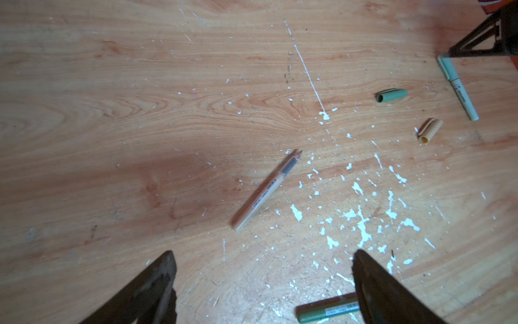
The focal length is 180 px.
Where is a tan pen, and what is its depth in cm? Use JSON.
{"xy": [249, 212], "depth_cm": 20.7}
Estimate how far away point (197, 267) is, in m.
0.19
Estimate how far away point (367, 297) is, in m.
0.09
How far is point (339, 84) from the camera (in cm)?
29.5
